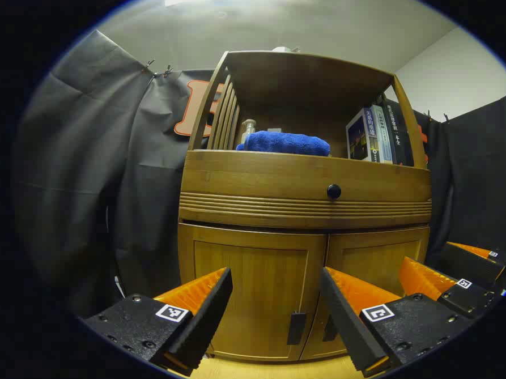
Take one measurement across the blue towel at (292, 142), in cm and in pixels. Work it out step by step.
Actual span ≈ 17.6 cm
Endpoints: (245, 140), (329, 145)
Span in the image = √((329 − 245)² + (145 − 140)²) = 84 px
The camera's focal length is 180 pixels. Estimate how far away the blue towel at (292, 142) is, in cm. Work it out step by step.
Distance from the camera = focal length × actual span / span in the image = 180 × 17.6 / 84 = 37.7 cm
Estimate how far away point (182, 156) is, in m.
0.635
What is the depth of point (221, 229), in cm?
28.5
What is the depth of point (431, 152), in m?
0.593
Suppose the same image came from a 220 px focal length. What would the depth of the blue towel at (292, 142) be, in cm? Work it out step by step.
Distance from the camera = focal length × actual span / span in the image = 220 × 17.6 / 84 = 46.1 cm
